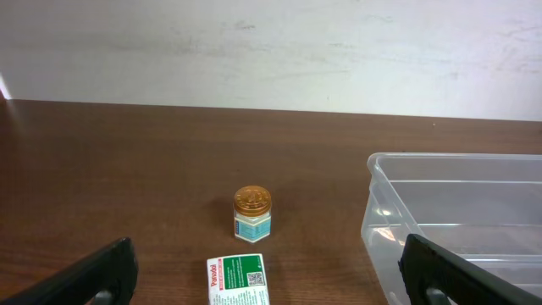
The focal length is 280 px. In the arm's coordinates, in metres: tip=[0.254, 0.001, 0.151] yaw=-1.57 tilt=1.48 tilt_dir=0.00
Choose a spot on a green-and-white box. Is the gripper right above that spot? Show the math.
Green-and-white box: at (239, 280)
Going straight down, the gripper lands: below the picture
Error right in the picture ≈ -0.020 m
Error up in the picture ≈ 0.078 m
Picture right, in the arm's axes = (cos(yaw), sin(yaw)) = (cos(-1.57), sin(-1.57)) = (0.001, -1.000)
Picture up, in the arm's axes = (-sin(yaw), cos(yaw)) = (1.000, 0.001)
Move = error right × picture right + error up × picture up = -0.020 × (0.001, -1.000) + 0.078 × (1.000, 0.001) = (0.078, 0.020) m
New position = tip + move = (0.254, 0.001) + (0.078, 0.020) = (0.332, 0.021) m
Distance to move = √(0.078² + 0.020²) = 0.081 m
Lined up (within 0.02 m)? 0.081 ≥ 0.02, so no
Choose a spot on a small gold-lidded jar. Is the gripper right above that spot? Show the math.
Small gold-lidded jar: at (252, 213)
Going straight down, the gripper lands: below the picture
Error right in the picture ≈ -0.013 m
Error up in the picture ≈ 0.142 m
Picture right, in the arm's axes = (cos(yaw), sin(yaw)) = (cos(-1.57), sin(-1.57)) = (0.001, -1.000)
Picture up, in the arm's axes = (-sin(yaw), cos(yaw)) = (1.000, 0.001)
Move = error right × picture right + error up × picture up = -0.013 × (0.001, -1.000) + 0.142 × (1.000, 0.001) = (0.142, 0.013) m
New position = tip + move = (0.254, 0.001) + (0.142, 0.013) = (0.396, 0.014) m
Distance to move = √(0.142² + 0.013²) = 0.143 m
Lined up (within 0.02 m)? 0.143 ≥ 0.02, so no
